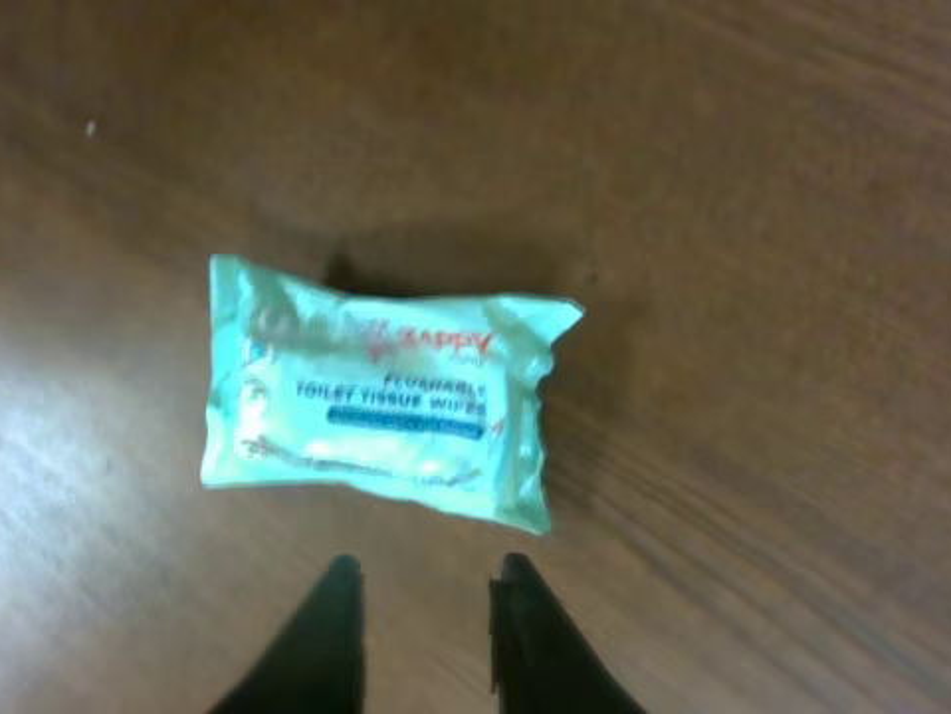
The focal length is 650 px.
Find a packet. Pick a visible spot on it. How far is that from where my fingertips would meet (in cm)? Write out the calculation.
Where the fingertips would meet: pixel (417, 591), depth: about 9.5 cm
Packet: pixel (373, 397), depth: about 20.1 cm
Ahead = object depth - fingertip depth = 20.1 - 9.5 = 10.6 cm
Right of the fingertips: about -1.4 cm
Down from the fingertips: about -2.1 cm
Straight-line distance = sqrt(ahead^2 + right^2 + down^2) = sqrt(10.6^2 + (-1.4)^2 + (-2.1)^2) = 10.9 cm
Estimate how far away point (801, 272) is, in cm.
20.7
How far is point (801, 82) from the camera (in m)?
0.210
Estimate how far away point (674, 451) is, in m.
0.214
